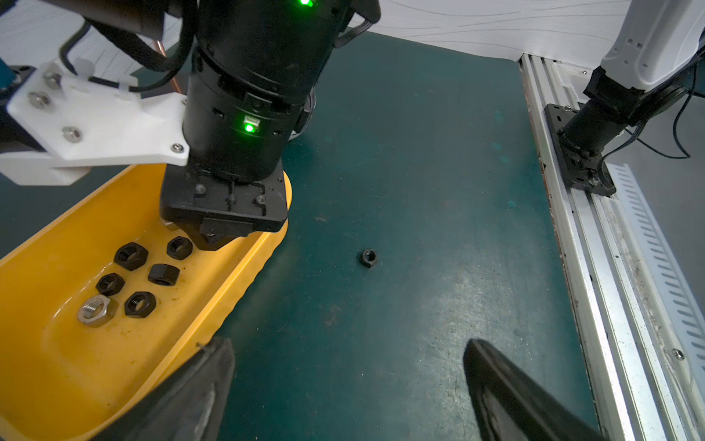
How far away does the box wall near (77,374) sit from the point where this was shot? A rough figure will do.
about 8 inches
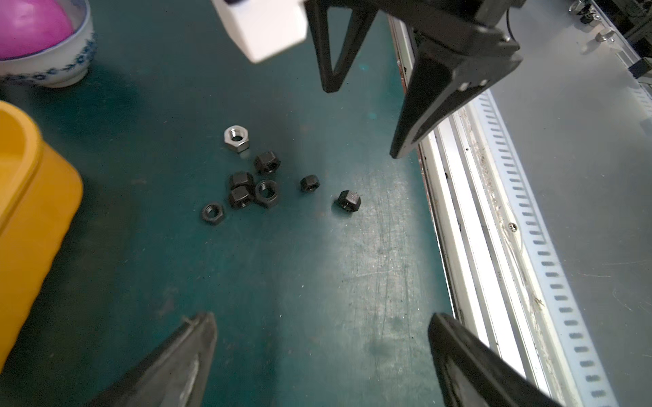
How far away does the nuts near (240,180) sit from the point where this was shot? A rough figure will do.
about 8 inches
